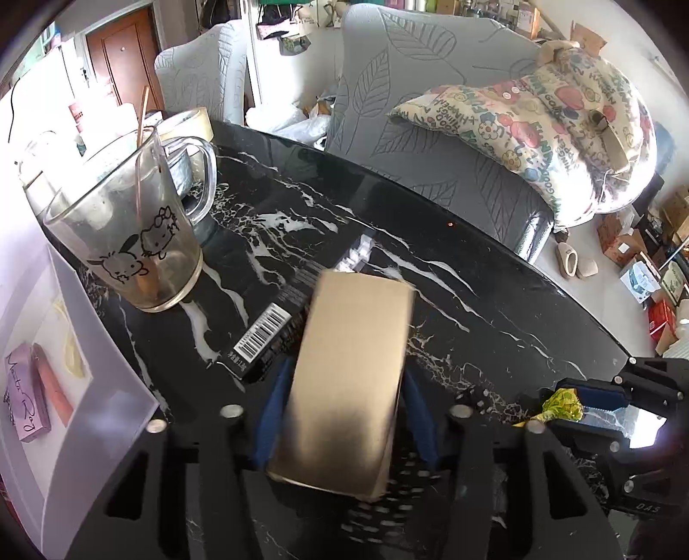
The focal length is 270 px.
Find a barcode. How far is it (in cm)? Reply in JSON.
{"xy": [274, 318], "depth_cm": 13.1}
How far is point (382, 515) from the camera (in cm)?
9.9
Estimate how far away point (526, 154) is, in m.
0.20
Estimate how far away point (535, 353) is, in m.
0.14
